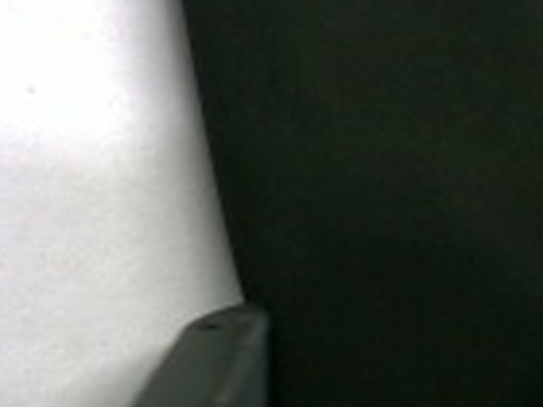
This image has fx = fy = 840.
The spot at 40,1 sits 115 millimetres from the camera.
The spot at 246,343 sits 86 millimetres from the camera.
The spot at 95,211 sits 109 millimetres from the camera.
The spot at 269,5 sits 101 millimetres from the camera.
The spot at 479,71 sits 110 millimetres from the camera.
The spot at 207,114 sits 104 millimetres from the camera.
